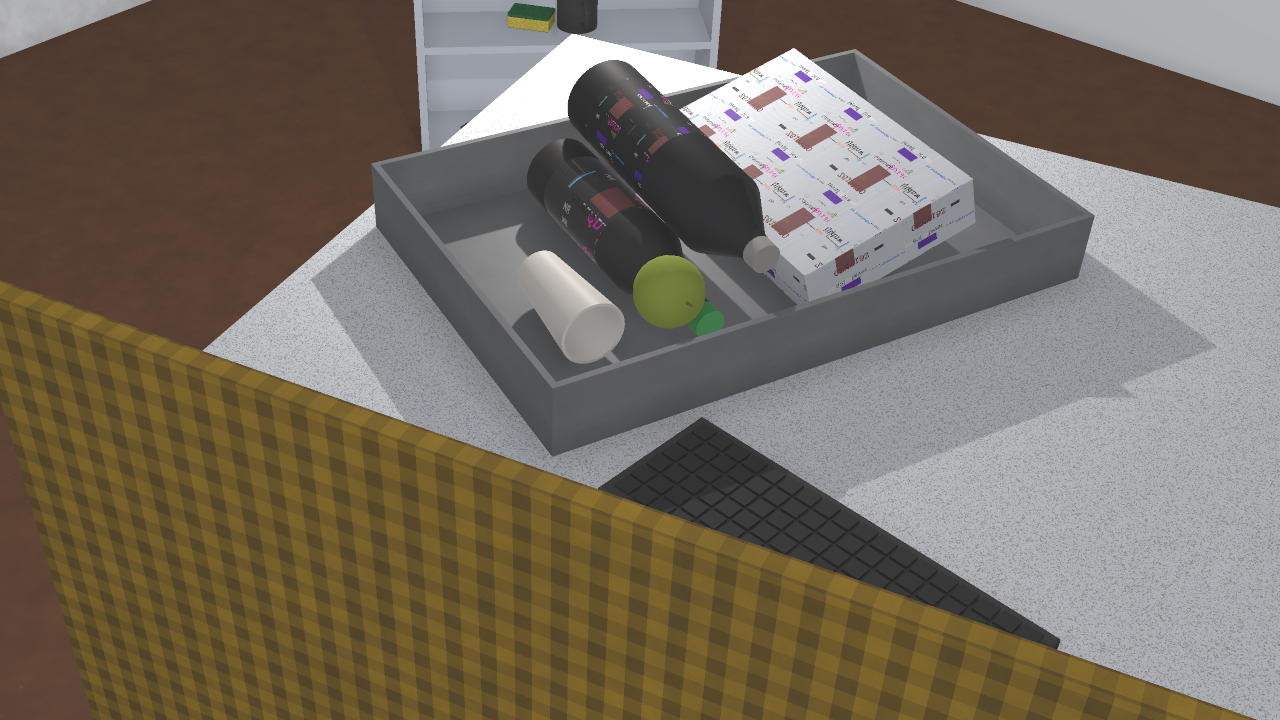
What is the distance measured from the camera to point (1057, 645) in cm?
111.6

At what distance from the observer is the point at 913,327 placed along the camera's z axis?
1424mm

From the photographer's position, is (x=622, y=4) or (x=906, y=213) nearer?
(x=906, y=213)

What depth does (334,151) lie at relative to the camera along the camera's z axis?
3267mm

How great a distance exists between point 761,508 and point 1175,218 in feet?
2.261

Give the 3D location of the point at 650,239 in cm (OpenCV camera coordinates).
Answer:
(1.0, -11.4, 140.7)

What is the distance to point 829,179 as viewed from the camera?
1484 millimetres

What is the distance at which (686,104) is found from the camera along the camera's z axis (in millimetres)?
1649

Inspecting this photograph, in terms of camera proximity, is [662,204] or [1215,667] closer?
[1215,667]

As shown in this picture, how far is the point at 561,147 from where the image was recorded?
1.526 m

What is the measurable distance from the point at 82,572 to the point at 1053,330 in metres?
0.914

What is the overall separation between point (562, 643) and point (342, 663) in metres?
0.226

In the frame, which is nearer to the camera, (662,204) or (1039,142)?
(662,204)

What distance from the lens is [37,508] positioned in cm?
122.5

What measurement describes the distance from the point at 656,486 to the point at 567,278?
24.5cm

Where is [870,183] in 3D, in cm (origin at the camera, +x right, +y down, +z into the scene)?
(22.7, -17.4, 146.7)

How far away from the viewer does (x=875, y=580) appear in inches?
45.20
